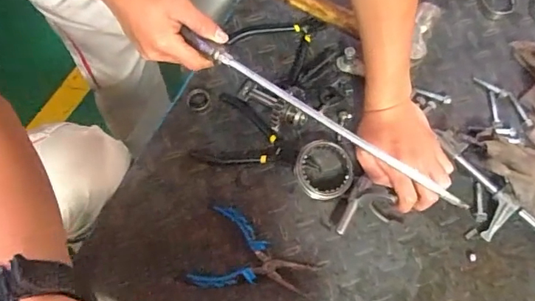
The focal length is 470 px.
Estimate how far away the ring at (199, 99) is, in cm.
62.2
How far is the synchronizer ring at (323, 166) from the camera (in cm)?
57.4
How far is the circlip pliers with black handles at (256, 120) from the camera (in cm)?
60.6
